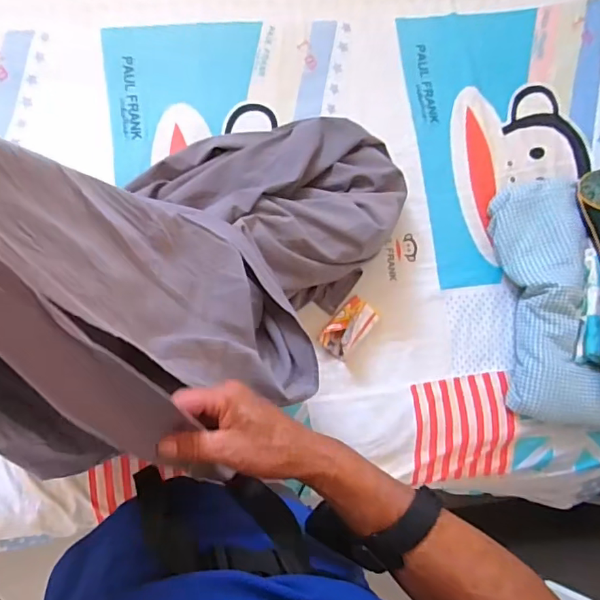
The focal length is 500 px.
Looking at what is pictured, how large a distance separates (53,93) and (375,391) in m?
0.817

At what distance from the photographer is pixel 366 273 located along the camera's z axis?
3.151ft

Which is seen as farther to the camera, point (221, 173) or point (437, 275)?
point (437, 275)

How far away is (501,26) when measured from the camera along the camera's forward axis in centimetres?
116.1

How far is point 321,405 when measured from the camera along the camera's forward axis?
901mm

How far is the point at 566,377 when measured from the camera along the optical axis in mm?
938

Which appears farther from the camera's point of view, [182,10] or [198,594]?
[182,10]

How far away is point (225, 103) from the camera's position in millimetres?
993

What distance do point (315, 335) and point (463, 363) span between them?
28.6cm

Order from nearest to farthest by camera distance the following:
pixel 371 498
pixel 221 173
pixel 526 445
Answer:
pixel 371 498 → pixel 221 173 → pixel 526 445

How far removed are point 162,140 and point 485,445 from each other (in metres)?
0.838

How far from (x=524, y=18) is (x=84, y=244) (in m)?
1.144

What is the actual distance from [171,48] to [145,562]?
94.7 cm

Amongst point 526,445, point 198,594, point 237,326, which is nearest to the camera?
point 198,594

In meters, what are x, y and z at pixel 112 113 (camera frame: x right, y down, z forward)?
(-0.354, -0.345, 0.934)

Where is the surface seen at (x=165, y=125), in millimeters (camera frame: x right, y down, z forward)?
(-258, -325, 953)

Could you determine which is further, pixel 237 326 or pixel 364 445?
pixel 364 445

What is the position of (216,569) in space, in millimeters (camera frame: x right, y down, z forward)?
(-60, 194, 334)

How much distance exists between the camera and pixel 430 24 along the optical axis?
3.714ft

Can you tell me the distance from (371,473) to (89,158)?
2.637 ft

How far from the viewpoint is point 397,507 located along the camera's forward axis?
1.231 ft

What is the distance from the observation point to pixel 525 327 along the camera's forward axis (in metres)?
0.970

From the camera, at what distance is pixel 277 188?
2.802 feet
